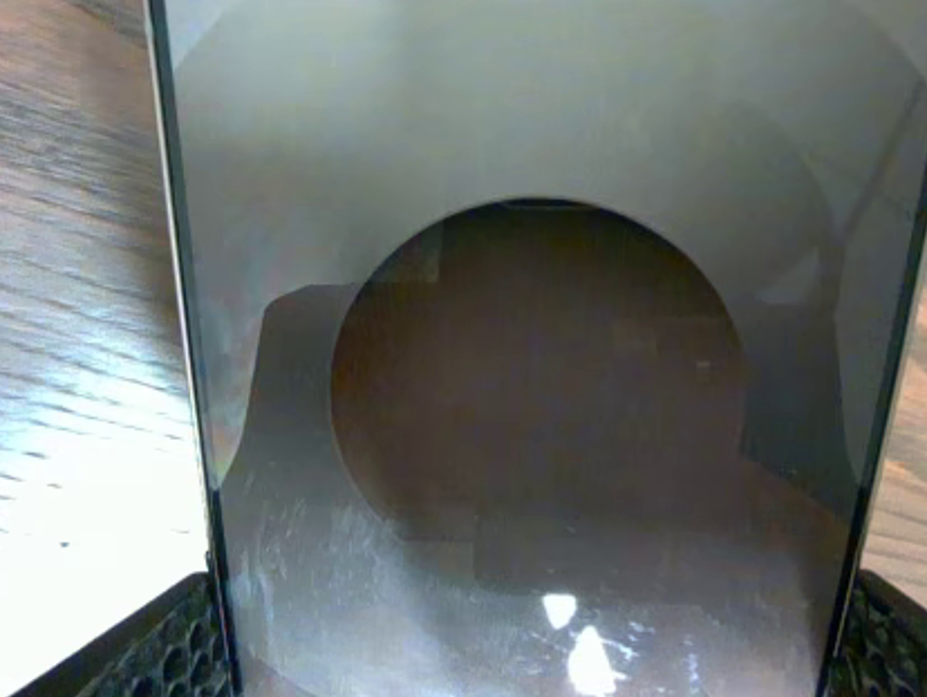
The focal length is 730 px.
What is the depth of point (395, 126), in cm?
6.9
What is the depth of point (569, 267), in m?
0.07
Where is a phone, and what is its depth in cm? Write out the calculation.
Pixel: (551, 180)
Endpoints: (189, 363), (901, 363)
Apparent span = 901 - 189 = 712 px
Physical span ~ 7.6 cm
Distance from the camera = focal length * physical span / apparent span = 730 * 7.6 / 712 = 7.8 cm
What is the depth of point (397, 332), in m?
0.08
